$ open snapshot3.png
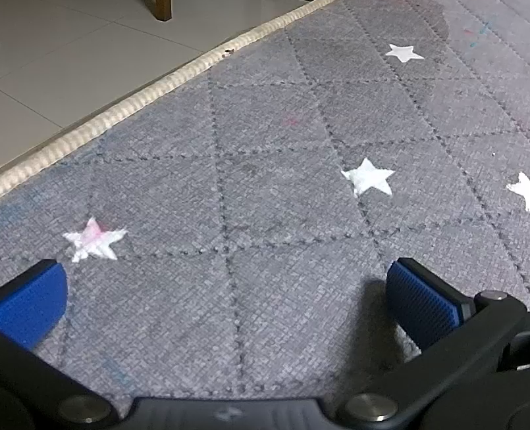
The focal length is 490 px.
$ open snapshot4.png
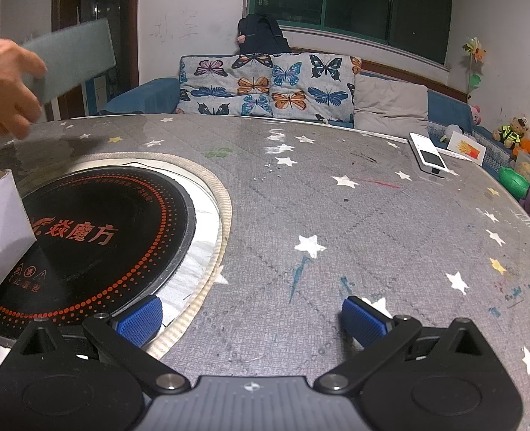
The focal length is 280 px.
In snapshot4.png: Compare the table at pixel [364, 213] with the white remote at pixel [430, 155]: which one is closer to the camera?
Looks like the table.
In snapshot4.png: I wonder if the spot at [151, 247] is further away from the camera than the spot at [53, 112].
no
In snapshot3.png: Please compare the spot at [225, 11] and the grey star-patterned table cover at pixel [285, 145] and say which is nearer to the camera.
The nearer one is the grey star-patterned table cover at pixel [285, 145].
